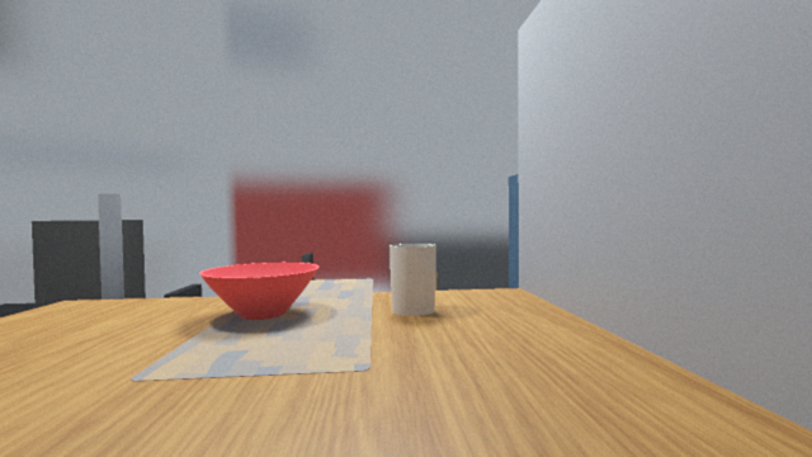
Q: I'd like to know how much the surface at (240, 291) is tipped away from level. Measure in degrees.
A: 55°
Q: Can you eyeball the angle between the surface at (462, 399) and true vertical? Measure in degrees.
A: 90°
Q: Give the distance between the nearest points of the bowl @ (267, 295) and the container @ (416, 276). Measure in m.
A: 0.13 m
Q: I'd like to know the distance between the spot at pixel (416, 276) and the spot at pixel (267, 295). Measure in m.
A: 0.24 m
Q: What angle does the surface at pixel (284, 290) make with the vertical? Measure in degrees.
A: 36°
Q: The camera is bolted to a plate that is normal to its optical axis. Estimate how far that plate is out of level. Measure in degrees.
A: 88°
